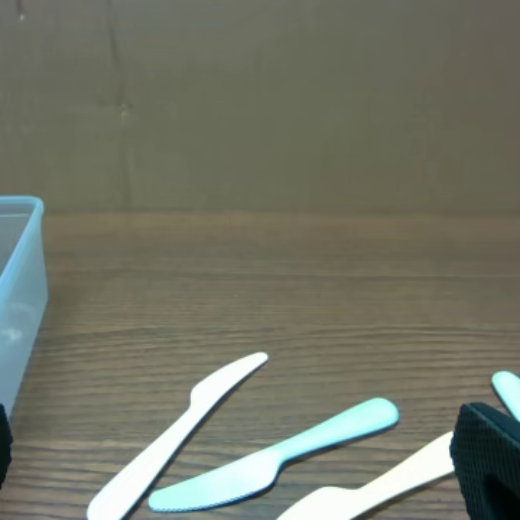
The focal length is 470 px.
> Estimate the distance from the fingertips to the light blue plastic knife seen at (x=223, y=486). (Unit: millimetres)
206
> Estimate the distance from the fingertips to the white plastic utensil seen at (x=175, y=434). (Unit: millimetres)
230
